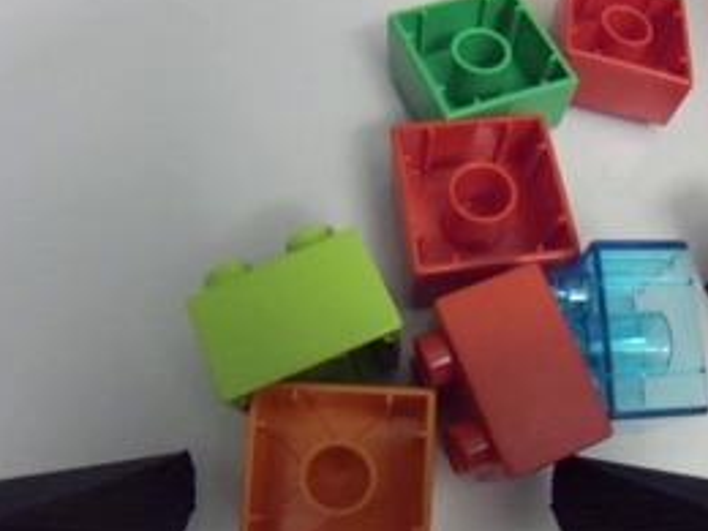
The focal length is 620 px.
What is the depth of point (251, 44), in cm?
15.2
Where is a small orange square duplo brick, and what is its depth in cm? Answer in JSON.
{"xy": [336, 467], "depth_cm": 10.3}
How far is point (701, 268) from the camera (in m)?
0.133
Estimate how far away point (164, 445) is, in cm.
12.3
